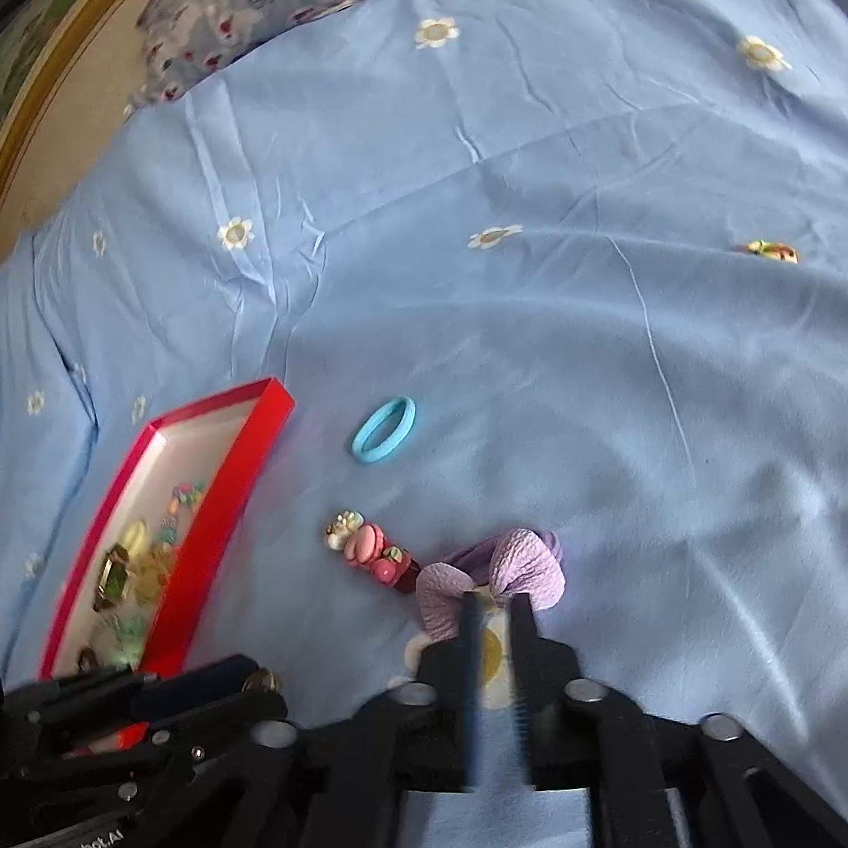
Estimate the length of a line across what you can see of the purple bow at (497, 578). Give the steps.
Physical size ≈ 4.8 cm
Edges: (417, 602), (559, 560)
Size in the image = √((559 − 417)² + (602 − 560)²) = 148 px
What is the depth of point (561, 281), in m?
0.230
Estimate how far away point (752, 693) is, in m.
0.092
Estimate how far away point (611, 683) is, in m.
0.112
